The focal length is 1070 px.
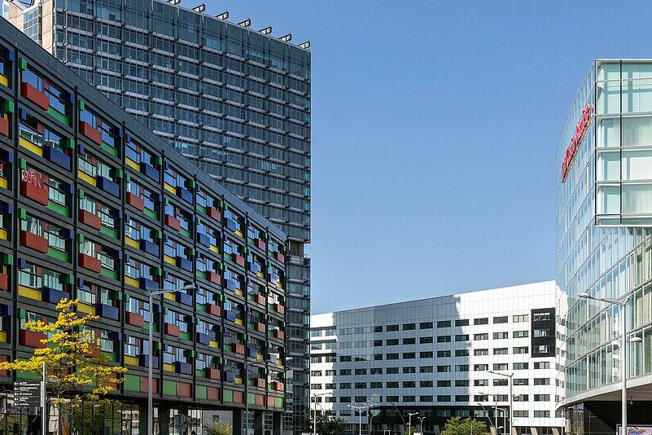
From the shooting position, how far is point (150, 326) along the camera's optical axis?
57.1 meters

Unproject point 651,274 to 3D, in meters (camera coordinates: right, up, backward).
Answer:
(17.67, -3.12, -57.98)

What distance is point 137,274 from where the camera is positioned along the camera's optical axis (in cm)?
7573

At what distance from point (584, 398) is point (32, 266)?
3869 cm

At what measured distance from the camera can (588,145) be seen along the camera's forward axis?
68.1m

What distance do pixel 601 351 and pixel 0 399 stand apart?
36.7 m

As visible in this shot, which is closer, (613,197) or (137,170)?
(613,197)

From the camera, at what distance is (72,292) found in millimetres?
63900

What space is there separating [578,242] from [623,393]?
1001 inches

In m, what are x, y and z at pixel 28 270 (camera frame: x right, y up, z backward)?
(-16.26, -2.87, -58.31)

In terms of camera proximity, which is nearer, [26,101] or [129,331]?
[26,101]

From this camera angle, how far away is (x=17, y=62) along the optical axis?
5810 centimetres

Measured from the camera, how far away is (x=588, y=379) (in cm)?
7300

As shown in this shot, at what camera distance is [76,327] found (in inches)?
2550

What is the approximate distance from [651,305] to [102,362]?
29.4m

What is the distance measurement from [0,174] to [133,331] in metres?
22.1

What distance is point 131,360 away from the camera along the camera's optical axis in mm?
73766

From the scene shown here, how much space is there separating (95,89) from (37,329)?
913 inches

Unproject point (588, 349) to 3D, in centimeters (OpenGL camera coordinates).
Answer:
(1807, -907, -7355)

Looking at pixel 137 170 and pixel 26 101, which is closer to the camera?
pixel 26 101

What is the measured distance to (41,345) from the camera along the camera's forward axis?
56.7 metres
